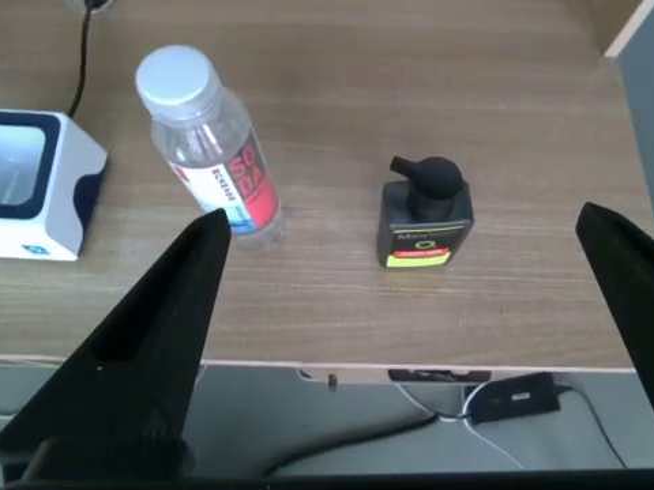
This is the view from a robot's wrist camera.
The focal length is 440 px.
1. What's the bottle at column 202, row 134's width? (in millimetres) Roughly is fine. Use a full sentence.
The bottle at column 202, row 134 measures 54mm across.
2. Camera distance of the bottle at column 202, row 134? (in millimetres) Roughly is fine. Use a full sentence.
As far as I can tell, the bottle at column 202, row 134 is 239mm from the camera.
